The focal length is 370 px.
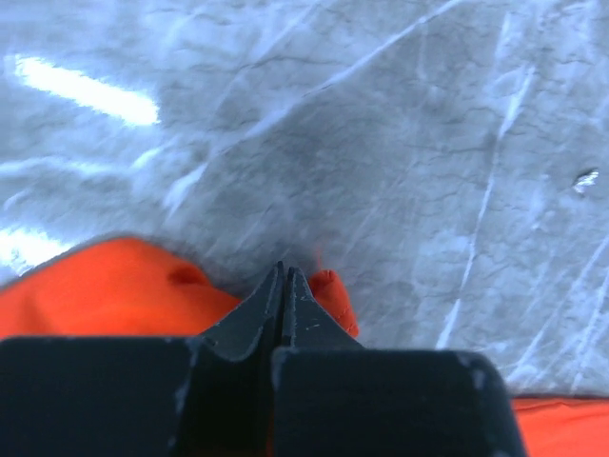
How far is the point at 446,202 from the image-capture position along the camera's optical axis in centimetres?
16.6

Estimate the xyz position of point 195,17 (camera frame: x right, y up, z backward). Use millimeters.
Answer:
(-35, 70, -122)

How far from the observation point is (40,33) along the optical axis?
113 millimetres

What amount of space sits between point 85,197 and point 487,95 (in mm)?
163

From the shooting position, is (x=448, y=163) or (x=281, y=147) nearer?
(x=281, y=147)

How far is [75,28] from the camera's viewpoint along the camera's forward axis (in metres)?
0.114

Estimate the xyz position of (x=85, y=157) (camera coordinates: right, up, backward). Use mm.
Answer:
(-74, 25, -125)

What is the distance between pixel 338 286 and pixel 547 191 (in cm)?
11.4

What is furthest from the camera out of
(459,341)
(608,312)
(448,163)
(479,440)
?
(608,312)

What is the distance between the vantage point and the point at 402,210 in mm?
161

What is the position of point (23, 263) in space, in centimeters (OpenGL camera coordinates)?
(-9.8, -1.1, -12.9)

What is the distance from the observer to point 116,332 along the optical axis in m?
0.129

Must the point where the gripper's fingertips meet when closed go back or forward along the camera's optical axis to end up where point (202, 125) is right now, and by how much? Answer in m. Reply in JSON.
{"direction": "back", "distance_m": 0.018}

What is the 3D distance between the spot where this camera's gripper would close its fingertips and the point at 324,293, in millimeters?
19

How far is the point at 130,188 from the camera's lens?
13.1cm

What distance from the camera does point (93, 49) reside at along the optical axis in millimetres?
117

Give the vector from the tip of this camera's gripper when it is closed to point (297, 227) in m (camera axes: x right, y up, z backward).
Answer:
(0.004, 0.019, -0.002)

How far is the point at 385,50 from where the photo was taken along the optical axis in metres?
0.140

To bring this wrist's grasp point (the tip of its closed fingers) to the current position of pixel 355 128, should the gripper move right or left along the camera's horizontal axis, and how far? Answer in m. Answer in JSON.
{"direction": "right", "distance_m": 0.026}

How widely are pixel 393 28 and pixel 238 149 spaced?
0.074 m

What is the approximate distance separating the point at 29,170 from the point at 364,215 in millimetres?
123

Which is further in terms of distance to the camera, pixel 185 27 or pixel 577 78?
pixel 577 78

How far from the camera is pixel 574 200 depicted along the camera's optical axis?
18.5 cm

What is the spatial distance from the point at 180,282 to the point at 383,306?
0.300 feet

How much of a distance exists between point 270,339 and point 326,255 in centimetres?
8.3

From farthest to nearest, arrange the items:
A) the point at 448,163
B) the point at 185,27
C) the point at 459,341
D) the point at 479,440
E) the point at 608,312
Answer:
the point at 608,312 > the point at 459,341 > the point at 448,163 > the point at 185,27 > the point at 479,440

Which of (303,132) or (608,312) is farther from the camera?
(608,312)
